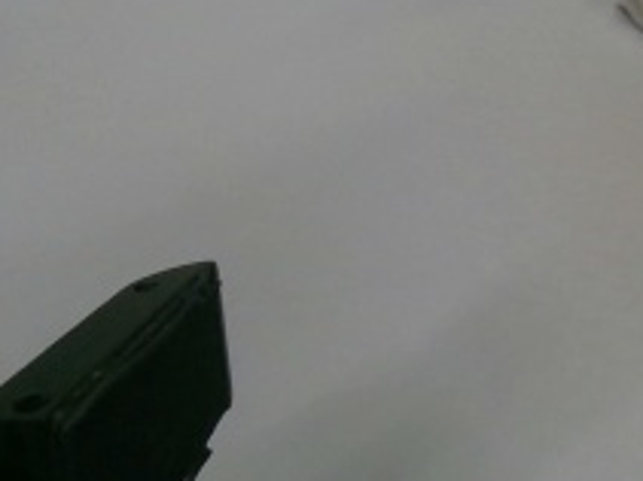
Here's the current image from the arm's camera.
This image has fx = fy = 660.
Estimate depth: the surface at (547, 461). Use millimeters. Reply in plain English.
From where the picture was taken, the surface at (547, 461) is about 151 mm away.

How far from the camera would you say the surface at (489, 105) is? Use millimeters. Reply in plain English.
The depth of the surface at (489, 105) is 226 mm.

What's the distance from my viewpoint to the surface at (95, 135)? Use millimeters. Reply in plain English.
The surface at (95, 135) sits 216 mm from the camera.

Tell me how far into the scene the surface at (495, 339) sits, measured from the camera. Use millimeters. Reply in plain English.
From where the picture was taken, the surface at (495, 339) is about 171 mm away.

